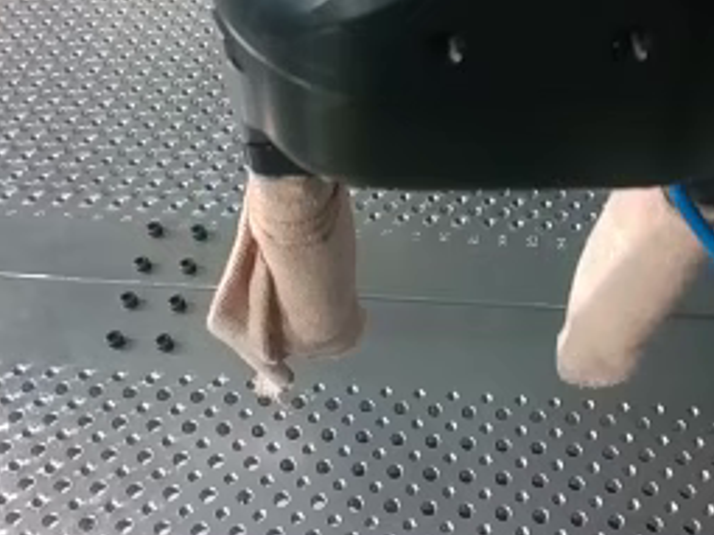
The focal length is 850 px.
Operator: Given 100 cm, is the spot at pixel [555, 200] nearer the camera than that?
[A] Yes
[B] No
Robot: [A]
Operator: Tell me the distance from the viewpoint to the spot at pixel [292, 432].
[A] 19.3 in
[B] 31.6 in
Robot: [A]
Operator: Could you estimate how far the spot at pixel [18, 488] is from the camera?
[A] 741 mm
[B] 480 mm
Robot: [B]
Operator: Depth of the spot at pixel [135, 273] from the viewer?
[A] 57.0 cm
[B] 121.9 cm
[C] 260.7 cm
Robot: [A]
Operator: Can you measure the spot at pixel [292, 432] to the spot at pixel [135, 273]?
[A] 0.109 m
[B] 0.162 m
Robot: [B]
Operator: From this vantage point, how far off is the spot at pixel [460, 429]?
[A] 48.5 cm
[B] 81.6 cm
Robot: [A]
